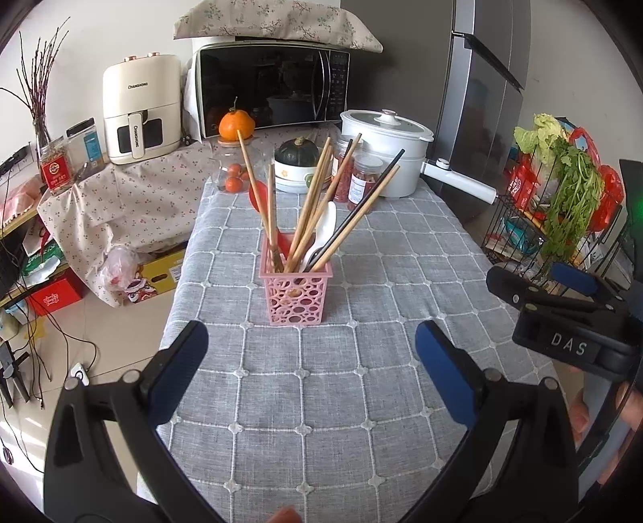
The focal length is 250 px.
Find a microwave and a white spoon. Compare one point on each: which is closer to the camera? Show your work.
Microwave: pixel (282, 82), depth ~ 55.0 cm
White spoon: pixel (324, 227), depth ~ 28.0 cm
Comparison: 28.0 < 55.0
Answer: white spoon
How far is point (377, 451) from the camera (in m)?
0.192
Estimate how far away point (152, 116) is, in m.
0.462
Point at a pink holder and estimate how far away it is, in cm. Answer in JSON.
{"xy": [293, 304], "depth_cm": 28.9}
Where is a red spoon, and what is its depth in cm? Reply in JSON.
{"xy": [284, 246], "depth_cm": 30.4}
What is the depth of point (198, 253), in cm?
40.1
